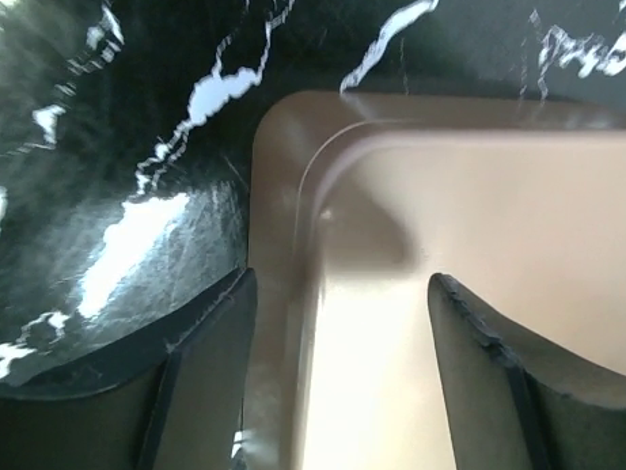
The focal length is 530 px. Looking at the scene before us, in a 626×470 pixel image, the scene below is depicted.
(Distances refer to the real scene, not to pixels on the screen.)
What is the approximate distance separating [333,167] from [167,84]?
0.072 m

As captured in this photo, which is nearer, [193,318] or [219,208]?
[193,318]

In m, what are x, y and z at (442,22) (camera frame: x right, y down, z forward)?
(0.051, -0.083, 0.201)

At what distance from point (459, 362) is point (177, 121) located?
12.2cm

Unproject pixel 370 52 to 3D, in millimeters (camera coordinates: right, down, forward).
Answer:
(22, -69, 196)

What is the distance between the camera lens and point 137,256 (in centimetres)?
19.6

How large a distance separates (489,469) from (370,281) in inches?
2.72

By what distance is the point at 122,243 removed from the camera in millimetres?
192

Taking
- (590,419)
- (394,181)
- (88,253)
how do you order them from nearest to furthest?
(590,419) → (394,181) → (88,253)

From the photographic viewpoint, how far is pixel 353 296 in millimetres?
154

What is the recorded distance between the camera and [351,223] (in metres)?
0.145

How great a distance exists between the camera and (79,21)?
0.524 ft

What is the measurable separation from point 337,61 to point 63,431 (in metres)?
0.166

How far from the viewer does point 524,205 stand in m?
0.165

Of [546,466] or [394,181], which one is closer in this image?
[546,466]

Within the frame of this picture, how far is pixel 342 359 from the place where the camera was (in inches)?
6.33

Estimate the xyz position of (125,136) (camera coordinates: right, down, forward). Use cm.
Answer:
(-6.1, -3.3, 17.8)

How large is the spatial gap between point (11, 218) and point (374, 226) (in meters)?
0.117

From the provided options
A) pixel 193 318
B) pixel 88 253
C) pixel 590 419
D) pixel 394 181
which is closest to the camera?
pixel 590 419

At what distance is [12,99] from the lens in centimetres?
16.2

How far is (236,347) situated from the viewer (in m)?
0.130

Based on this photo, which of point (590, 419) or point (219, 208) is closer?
point (590, 419)
